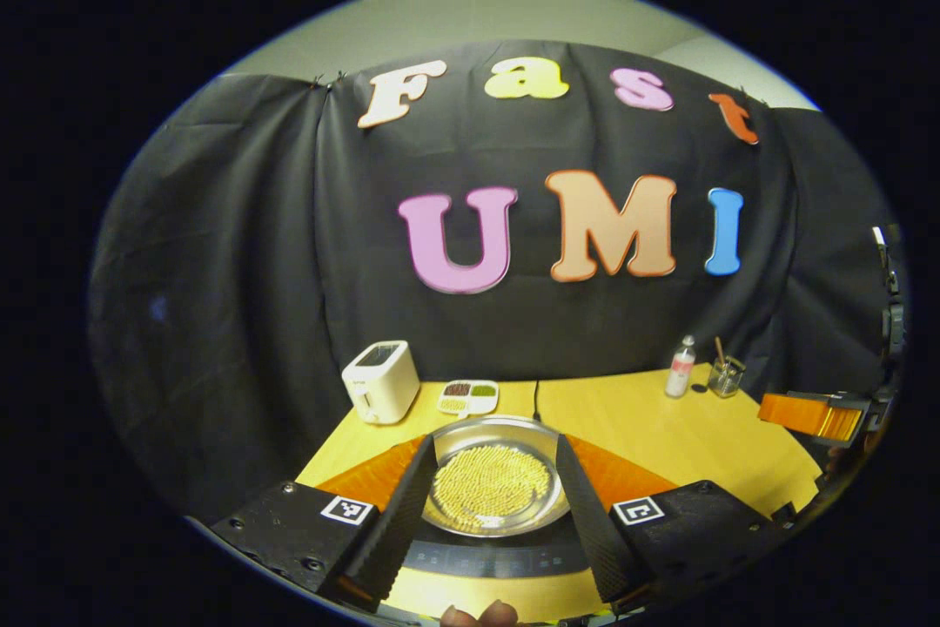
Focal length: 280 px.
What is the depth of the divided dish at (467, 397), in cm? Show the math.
Actual size ~ 15.7 cm
Edges: (439, 399), (498, 399)
Apparent size = 498 - 439 = 59 px
Depth = focal length * actual size / apparent size = 280 * 15.7 / 59 = 74.5 cm
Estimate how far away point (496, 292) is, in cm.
70.4
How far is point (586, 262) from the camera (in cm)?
64.9
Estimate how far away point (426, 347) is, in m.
0.78
